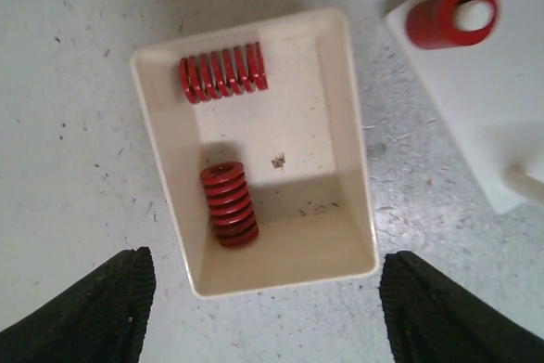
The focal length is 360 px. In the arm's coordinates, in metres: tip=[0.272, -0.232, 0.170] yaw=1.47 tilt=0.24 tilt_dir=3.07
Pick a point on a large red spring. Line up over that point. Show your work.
Large red spring: pixel (222, 179)
Where the gripper would land: (275, 145)
Offset right in the picture ≈ -0.034 m
Offset up in the picture ≈ -0.015 m
Picture right, in the arm's axes = (cos(yaw), sin(yaw)) = (cos(1.47), sin(1.47)) = (0.101, 0.995)
Picture up, in the arm's axes = (-sin(yaw), cos(yaw)) = (-0.995, 0.101)
Move = offset right × picture right + offset up × picture up = -0.034 × (0.101, 0.995) + (-0.015) × (-0.995, 0.101) = (0.011, -0.035) m
New position = tip + move = (0.272, -0.232) + (0.011, -0.035) = (0.283, -0.267) m
Length of the move = √(0.011² + (-0.035)²) = 0.037 m
Lined up already (within 0.02 m)? 0.037 ≥ 0.02, so no
